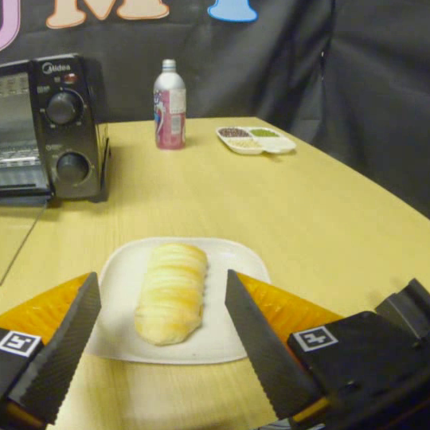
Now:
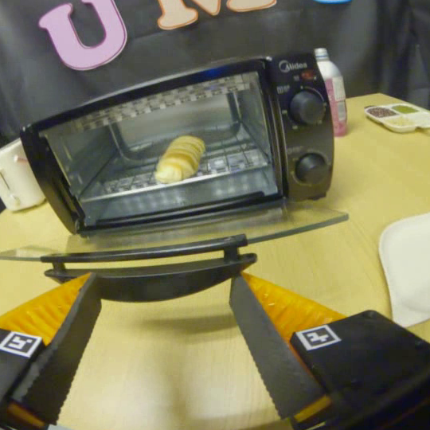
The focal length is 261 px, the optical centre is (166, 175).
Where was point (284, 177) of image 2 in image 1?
[48, 172]
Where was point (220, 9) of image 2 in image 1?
[109, 14]
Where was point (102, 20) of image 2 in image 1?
[4, 12]
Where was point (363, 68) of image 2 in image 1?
[242, 90]
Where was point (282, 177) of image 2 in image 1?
[47, 173]
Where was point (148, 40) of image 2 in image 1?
[36, 36]
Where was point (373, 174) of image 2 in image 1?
[175, 187]
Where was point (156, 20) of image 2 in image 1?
[46, 18]
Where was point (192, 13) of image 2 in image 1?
[80, 16]
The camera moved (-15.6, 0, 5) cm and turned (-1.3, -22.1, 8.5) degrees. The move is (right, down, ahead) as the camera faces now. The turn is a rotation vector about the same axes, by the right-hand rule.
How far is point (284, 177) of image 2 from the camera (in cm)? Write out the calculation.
Match in image 1: (48, 172)
Lens distortion: too large to triangulate
Depth by eye ≈ 27.4 cm
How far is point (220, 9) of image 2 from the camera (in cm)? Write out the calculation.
Match in image 1: (109, 14)
Lens distortion: too large to triangulate
Depth by eye ≈ 57.3 cm
